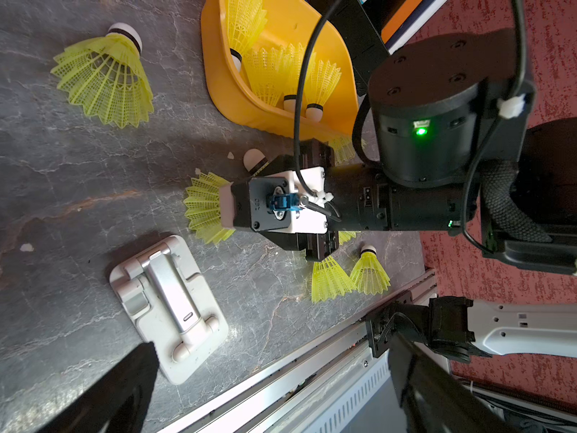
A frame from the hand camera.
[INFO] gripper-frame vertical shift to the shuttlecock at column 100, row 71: up: 3.8 inches
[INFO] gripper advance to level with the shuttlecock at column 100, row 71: 6.9 inches
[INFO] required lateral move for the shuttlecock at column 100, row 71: left
